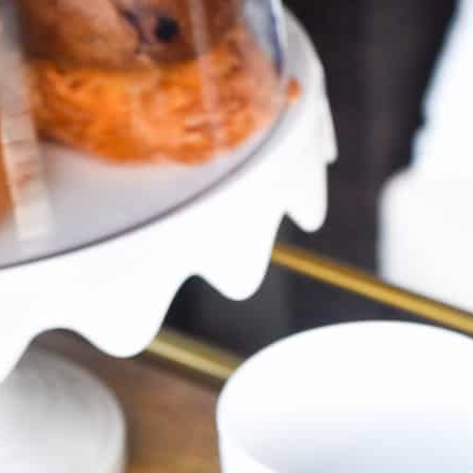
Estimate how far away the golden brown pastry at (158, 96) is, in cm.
116.6
